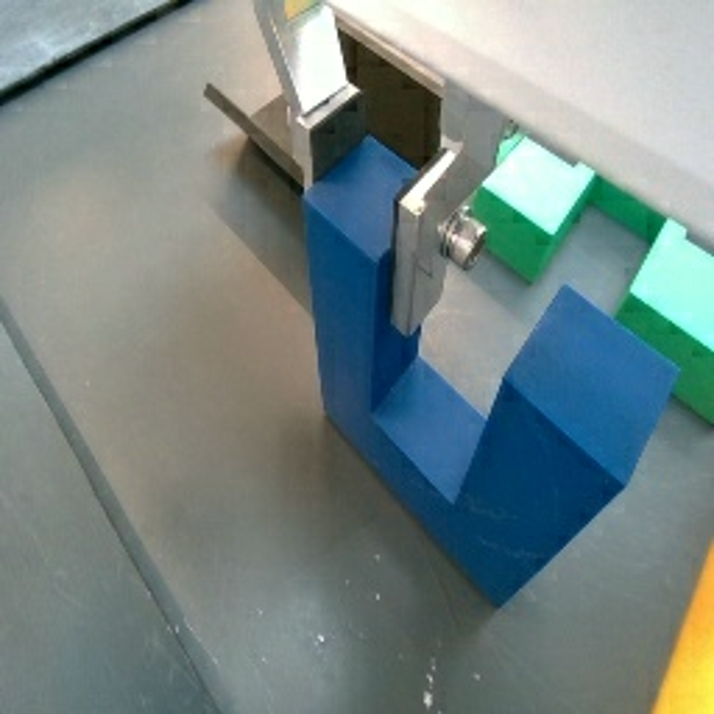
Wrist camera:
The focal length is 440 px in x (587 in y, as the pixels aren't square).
Prompt: What is the depth value of the spot at pixel (294, 503)?
Options: 33.6 centimeters | 11.3 centimeters | 6.6 centimeters | 19.5 centimeters
Response: 19.5 centimeters

Prompt: between the spot at pixel (274, 489) and the spot at pixel (408, 461) which is further from camera
Options: the spot at pixel (408, 461) | the spot at pixel (274, 489)
Response: the spot at pixel (274, 489)

Prompt: For this photo, is the spot at pixel (232, 32) or the spot at pixel (294, 394) closer to the camera?
Options: the spot at pixel (232, 32) | the spot at pixel (294, 394)
Response: the spot at pixel (294, 394)

Prompt: Give me the depth of the spot at pixel (483, 152).
Options: 3.8 centimeters | 17.4 centimeters | 10.5 centimeters | 6.3 centimeters
Response: 10.5 centimeters

Prompt: quick q: the spot at pixel (165, 419) under 16 centimeters from the cam?
Options: Yes | No
Response: No

Prompt: Length of the straight line joining the spot at pixel (294, 394) and the spot at pixel (483, 152)?
Options: 2.9 centimeters | 6.4 centimeters | 13.8 centimeters | 1.3 centimeters
Response: 13.8 centimeters

